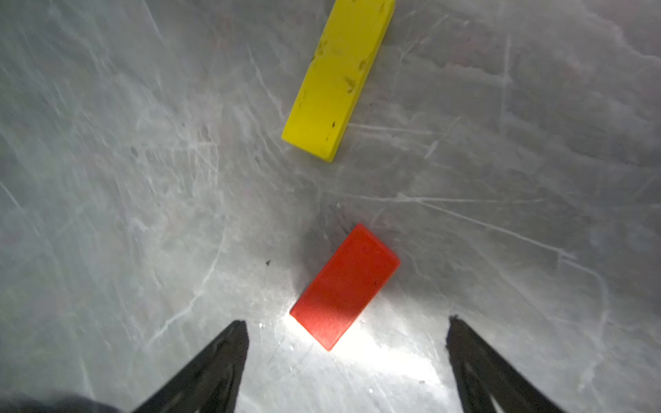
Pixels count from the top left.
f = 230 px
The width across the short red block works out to 3 cm.
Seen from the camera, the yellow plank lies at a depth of 12 cm.
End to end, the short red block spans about 6 cm.
